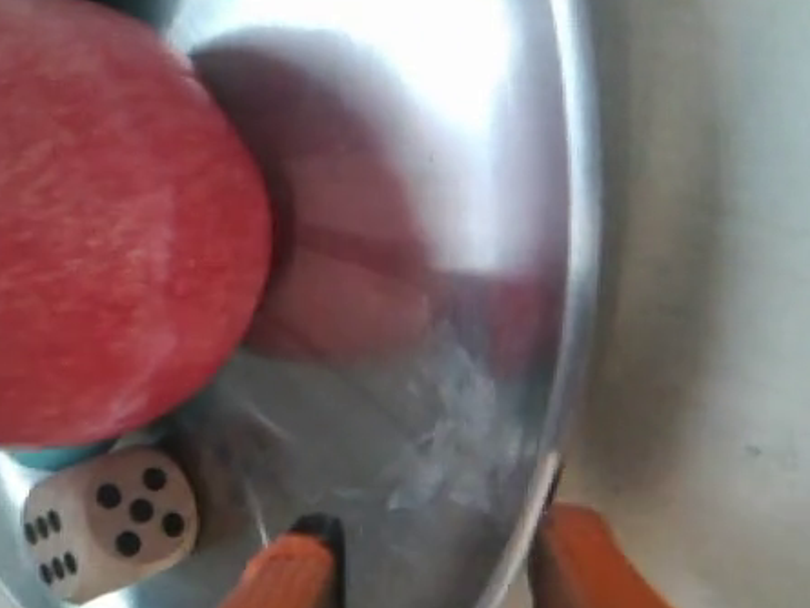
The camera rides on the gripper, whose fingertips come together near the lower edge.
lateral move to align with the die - Left by 7.0 cm.
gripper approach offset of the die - 6.6 cm.
